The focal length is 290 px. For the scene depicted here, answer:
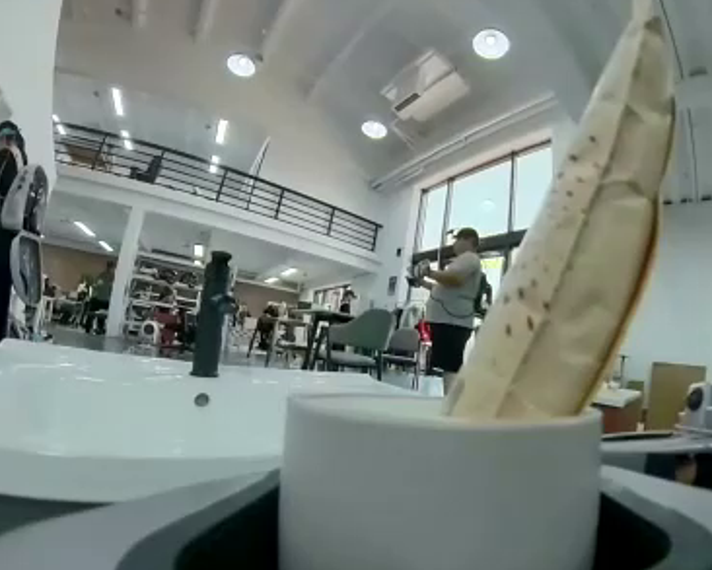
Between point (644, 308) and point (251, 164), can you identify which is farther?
point (251, 164)

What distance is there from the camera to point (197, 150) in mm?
6119

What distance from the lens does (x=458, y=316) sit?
2.19 m

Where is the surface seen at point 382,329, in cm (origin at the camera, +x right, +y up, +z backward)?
(16.6, -29.1, -190.9)

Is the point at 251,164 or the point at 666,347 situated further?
the point at 251,164

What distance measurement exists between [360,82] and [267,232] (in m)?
3.52

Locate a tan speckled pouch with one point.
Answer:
[578,249]

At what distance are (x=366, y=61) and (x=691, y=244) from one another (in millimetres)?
5951

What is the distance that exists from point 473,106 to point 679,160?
400.7 centimetres

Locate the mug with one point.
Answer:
[438, 563]

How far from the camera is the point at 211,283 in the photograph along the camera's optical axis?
472 mm

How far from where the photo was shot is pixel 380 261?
688.5 cm

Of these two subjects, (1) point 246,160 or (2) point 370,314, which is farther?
(1) point 246,160

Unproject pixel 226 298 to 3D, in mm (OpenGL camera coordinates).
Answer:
(-207, -18, -474)

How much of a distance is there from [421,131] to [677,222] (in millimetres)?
5226

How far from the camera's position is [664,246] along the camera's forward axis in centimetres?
226.5

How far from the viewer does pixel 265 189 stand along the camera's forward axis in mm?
6335

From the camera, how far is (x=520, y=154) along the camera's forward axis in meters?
4.78

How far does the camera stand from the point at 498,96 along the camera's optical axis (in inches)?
178.45
